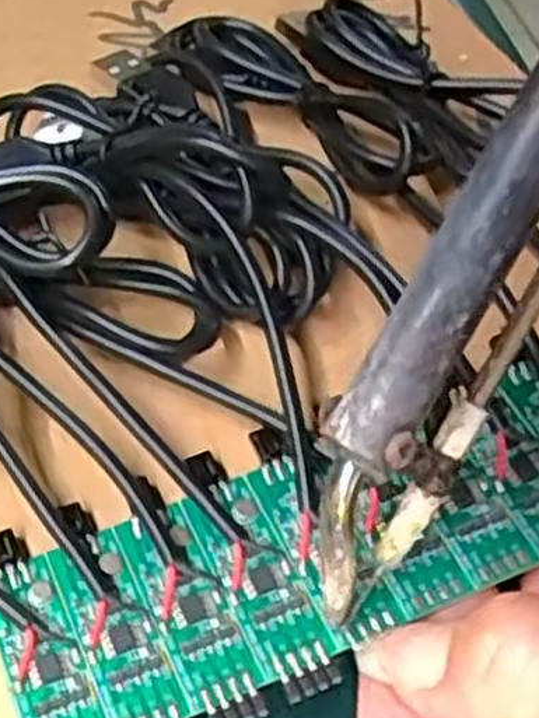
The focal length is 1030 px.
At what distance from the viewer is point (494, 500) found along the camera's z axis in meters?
0.197

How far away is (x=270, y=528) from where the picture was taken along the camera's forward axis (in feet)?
0.627

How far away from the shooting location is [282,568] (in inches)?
7.35

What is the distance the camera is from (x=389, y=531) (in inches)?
7.14

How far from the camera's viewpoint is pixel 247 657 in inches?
6.98

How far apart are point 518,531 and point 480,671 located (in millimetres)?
44

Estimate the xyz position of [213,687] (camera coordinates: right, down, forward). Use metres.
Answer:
(-0.010, 0.055, 0.174)

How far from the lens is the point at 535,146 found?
166 mm

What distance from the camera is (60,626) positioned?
0.585 ft

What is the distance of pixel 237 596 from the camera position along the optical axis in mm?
184

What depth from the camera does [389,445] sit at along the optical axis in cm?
16.4

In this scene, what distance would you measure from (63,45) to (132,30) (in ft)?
0.063

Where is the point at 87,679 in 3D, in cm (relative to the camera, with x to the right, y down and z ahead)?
(-3.1, 5.5, 17.3)

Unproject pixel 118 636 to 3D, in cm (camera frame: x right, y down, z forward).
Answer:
(-2.7, 4.8, 17.8)

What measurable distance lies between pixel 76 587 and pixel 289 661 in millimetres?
39

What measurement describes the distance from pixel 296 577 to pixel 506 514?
4.0 cm
